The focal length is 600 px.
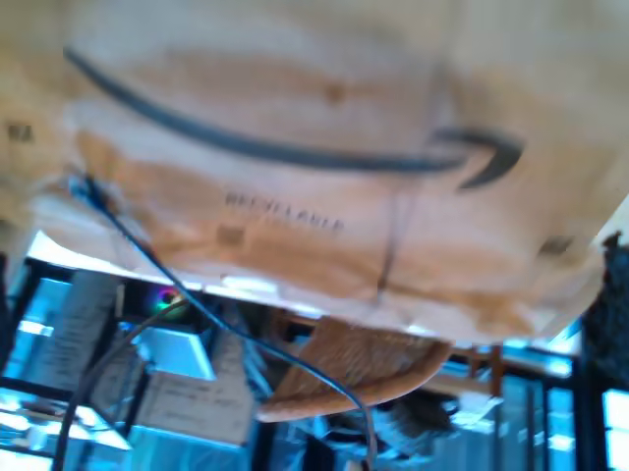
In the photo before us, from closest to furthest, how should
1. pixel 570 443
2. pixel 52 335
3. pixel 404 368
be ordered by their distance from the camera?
pixel 404 368 → pixel 52 335 → pixel 570 443

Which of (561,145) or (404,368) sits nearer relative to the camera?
(561,145)

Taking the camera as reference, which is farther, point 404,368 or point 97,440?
point 97,440

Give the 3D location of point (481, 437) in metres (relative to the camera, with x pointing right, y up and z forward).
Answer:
(0.831, -0.973, 2.964)

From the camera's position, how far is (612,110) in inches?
12.63

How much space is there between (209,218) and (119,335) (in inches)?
58.55

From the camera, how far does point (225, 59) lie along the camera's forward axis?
33.5 cm

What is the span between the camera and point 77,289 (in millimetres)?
2502

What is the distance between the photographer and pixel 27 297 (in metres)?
2.52

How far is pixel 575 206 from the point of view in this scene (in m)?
0.38

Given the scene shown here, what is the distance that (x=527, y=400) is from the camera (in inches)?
114.19

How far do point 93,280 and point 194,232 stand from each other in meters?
2.21

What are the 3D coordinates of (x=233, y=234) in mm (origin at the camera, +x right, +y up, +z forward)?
(-64, 4, 487)

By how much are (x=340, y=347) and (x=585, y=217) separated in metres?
1.08

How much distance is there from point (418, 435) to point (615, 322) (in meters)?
2.05

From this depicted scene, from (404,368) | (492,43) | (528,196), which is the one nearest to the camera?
(492,43)

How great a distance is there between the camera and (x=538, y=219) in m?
0.40

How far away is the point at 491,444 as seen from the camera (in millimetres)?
2929

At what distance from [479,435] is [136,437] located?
1.63m

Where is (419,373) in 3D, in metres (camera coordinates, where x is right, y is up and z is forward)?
(0.237, -0.296, 1.326)

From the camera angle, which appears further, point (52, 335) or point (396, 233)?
point (52, 335)

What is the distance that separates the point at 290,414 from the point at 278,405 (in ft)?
0.11

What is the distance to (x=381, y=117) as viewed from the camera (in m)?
0.34
